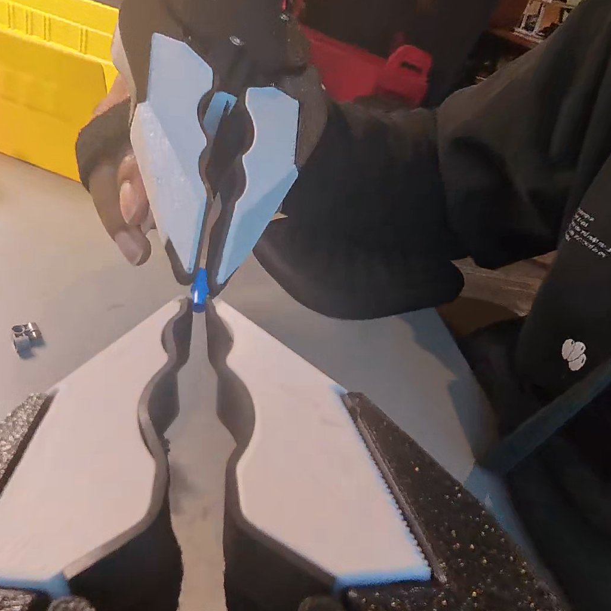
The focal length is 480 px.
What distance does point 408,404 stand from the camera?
31.7cm

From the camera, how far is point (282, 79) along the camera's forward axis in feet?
0.711

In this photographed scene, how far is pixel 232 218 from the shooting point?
15.9 centimetres

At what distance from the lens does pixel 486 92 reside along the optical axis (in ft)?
1.231

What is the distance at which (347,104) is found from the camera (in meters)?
0.368

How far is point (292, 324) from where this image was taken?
0.345 meters

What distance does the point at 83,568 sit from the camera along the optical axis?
0.056m

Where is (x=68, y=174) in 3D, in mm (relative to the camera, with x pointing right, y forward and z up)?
(-213, 404, 114)

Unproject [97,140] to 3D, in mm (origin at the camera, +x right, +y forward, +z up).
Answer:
(-88, 192, 67)

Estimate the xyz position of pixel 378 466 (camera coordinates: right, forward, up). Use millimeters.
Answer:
(11, 83, -28)

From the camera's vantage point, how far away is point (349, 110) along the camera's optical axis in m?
0.365

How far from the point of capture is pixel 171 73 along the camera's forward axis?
177 mm
